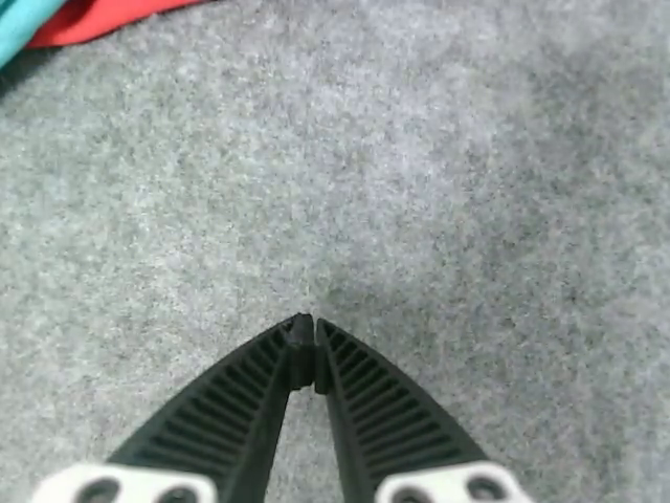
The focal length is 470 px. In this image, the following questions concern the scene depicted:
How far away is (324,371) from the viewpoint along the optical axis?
0.374 feet

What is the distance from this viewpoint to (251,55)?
14.8 cm

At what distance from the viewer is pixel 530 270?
0.139 meters

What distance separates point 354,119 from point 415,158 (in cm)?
2.2

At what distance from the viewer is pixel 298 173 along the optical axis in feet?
0.470

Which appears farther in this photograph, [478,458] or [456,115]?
[456,115]

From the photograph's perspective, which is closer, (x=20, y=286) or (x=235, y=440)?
(x=235, y=440)

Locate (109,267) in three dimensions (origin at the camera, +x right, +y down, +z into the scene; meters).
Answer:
(-0.070, 0.005, 0.141)

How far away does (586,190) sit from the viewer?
0.141m

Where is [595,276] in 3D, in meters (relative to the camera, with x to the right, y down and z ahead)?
(0.073, 0.007, 0.138)

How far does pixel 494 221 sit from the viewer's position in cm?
14.1

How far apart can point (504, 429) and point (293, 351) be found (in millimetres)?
67

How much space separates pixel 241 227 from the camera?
142mm

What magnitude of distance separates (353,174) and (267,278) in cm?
4.1

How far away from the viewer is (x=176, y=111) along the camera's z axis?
146 mm

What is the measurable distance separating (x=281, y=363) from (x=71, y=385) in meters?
0.074

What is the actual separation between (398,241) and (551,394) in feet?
0.202

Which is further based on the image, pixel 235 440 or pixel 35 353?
pixel 35 353

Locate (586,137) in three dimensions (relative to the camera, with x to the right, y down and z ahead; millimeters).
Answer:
(73, -34, 143)

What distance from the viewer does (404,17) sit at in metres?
0.148

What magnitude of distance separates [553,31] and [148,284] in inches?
5.72
